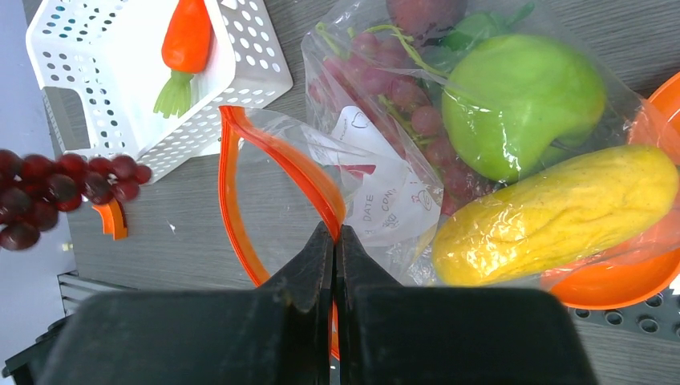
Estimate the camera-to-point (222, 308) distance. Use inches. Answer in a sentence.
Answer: Point (222, 308) has a depth from the camera of 1.3 inches.
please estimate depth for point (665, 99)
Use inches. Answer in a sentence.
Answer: Point (665, 99) lies at roughly 7.0 inches from the camera.
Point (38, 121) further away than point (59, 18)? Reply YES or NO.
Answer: YES
